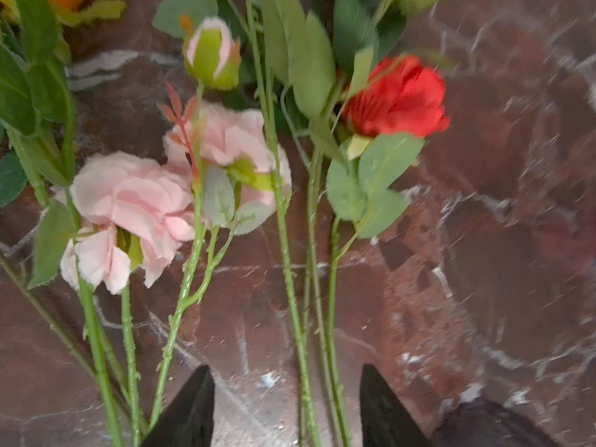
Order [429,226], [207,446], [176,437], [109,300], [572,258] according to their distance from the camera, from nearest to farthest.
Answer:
[176,437] < [207,446] < [109,300] < [429,226] < [572,258]

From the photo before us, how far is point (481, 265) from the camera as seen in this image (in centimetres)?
27.8

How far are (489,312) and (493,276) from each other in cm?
2.9

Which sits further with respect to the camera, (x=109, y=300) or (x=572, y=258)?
(x=572, y=258)

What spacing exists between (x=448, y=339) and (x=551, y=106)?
0.23m

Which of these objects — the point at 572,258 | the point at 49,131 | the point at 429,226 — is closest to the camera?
the point at 49,131

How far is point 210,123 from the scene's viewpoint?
16.0 cm

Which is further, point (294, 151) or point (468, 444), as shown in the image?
point (468, 444)

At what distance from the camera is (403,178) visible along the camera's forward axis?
25.4cm

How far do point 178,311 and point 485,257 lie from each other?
25.0cm

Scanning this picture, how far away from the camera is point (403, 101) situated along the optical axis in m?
0.20

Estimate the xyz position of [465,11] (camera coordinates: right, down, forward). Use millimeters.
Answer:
(146, -173, 269)

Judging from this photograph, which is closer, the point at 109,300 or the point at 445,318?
the point at 109,300

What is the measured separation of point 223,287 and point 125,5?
0.19 metres

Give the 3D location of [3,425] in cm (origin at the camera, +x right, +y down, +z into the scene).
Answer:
(-17.1, 10.9, 18.2)

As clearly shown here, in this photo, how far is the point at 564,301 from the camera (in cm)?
30.5

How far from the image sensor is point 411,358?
259 millimetres

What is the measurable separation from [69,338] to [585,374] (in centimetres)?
43.1

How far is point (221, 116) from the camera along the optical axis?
16.4cm

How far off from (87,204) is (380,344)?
8.53 inches

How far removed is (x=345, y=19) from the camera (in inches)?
7.13

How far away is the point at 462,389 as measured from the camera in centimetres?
27.3

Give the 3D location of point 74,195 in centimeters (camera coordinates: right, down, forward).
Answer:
(-10.8, -1.3, 14.7)
